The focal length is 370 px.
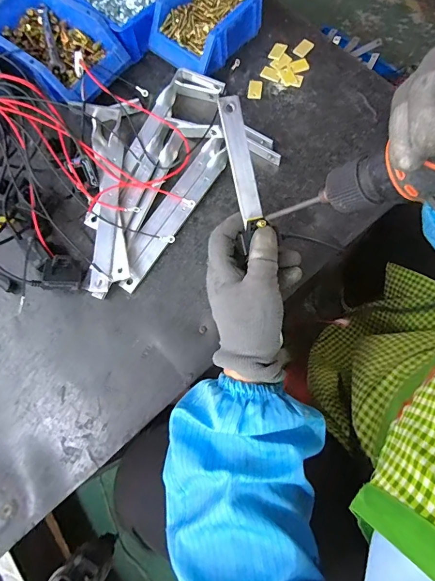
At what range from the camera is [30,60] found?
442 mm

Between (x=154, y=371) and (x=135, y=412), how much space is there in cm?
4.4

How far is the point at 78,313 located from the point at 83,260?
0.061 meters

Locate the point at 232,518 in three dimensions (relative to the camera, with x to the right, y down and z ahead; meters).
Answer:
(0.011, 0.162, 0.292)

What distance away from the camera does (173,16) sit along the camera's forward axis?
47.7 centimetres

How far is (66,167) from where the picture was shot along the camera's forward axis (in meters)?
0.454

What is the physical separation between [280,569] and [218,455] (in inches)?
3.26

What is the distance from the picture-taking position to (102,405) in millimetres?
422

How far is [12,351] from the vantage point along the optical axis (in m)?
0.434

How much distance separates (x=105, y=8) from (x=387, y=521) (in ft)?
2.102

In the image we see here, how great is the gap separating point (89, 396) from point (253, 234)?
0.252 m

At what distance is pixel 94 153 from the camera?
451mm

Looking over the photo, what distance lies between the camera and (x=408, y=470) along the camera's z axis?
0.263m

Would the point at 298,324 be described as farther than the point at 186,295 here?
Yes

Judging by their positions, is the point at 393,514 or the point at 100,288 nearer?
the point at 393,514

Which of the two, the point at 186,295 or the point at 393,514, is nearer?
the point at 393,514

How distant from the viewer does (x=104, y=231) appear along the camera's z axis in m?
0.442

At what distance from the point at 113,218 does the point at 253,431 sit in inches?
11.37

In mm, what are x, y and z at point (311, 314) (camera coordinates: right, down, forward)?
(297, 68, 1182)

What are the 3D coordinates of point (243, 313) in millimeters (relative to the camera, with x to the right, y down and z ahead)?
(22, 17, 315)

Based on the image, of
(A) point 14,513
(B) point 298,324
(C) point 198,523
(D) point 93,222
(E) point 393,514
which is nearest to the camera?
(E) point 393,514

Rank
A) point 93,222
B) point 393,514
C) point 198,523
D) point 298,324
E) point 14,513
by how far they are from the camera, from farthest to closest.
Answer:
point 298,324, point 93,222, point 14,513, point 198,523, point 393,514

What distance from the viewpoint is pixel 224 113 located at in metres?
0.325
